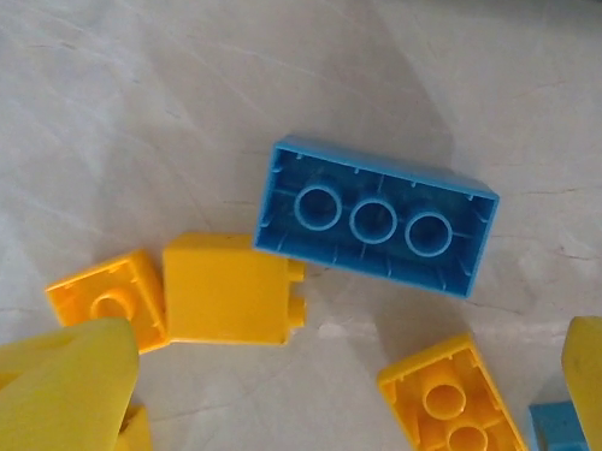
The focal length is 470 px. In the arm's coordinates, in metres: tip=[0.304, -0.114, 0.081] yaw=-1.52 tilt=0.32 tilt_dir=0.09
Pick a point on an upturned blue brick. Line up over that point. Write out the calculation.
Upturned blue brick: at (377, 232)
Where the gripper would land: (350, 268)
Gap right in the image ≈ 0.007 m
Gap up in the image ≈ 0.010 m
Image right, in the arm's axes = (cos(yaw), sin(yaw)) = (cos(-1.52), sin(-1.52)) = (0.051, -0.999)
Image up, in the arm's axes = (-sin(yaw), cos(yaw)) = (0.999, 0.051)
Move = gap right × image right + gap up × image up = 0.007 × (0.051, -0.999) + 0.010 × (0.999, 0.051) = (0.010, -0.006) m
Target = tip + move = (0.304, -0.114) + (0.010, -0.006) = (0.314, -0.120) m
Distance to move = √(0.010² + (-0.006)²) = 0.012 m
Already lined up (within 0.02 m)? 0.012 < 0.02, so yes
